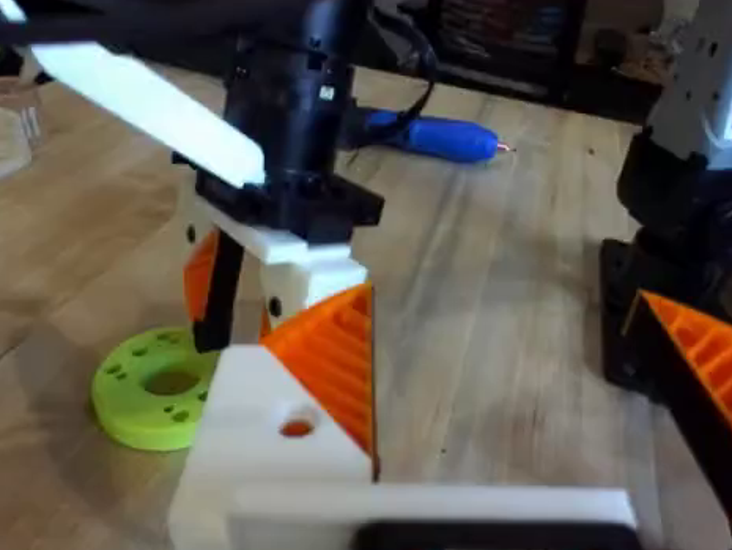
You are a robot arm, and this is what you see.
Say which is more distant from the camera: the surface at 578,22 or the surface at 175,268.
the surface at 578,22
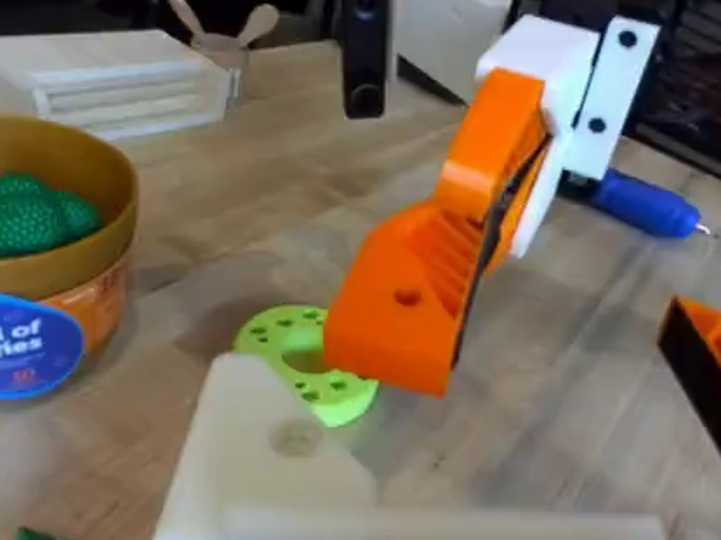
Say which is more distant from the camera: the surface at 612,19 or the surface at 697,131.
the surface at 697,131
